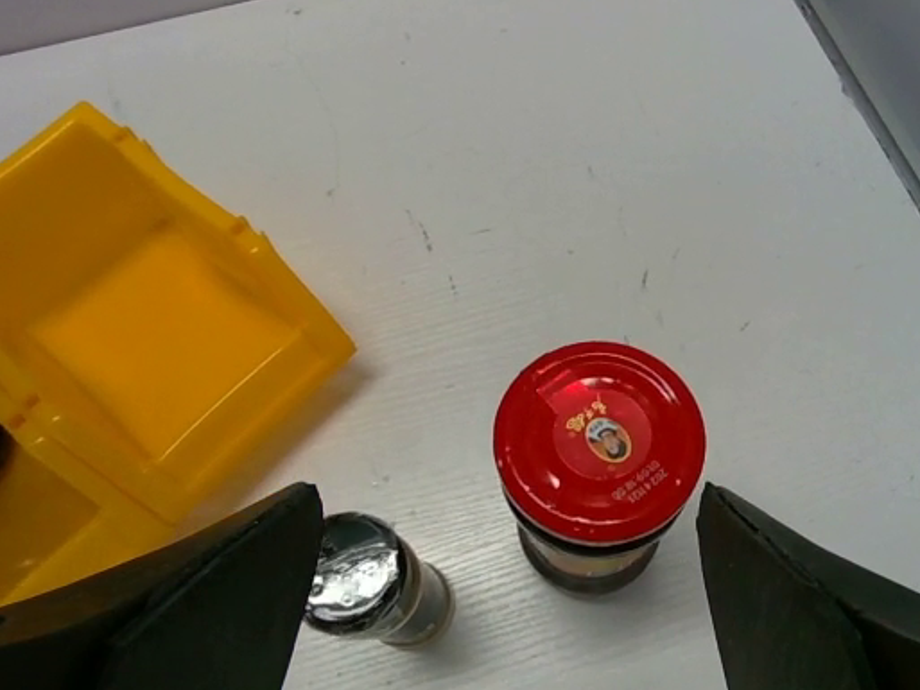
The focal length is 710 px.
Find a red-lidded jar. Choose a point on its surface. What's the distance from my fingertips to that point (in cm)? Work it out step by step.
Where the fingertips would meet: pixel (508, 502), depth ≈ 14.9 cm
Red-lidded jar: pixel (599, 431), depth ≈ 21.5 cm
Forward = object depth − fingertip depth = 21.5 − 14.9 = 6.6 cm
Right of the fingertips ≈ 2.5 cm
Down from the fingertips ≈ -1.5 cm
Distance = √(forward² + right² + down²) = √(6.6² + 2.5² + (-1.5)²) = 7.2 cm
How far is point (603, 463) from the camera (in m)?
0.211
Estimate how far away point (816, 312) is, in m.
0.377
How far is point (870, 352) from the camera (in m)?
0.367
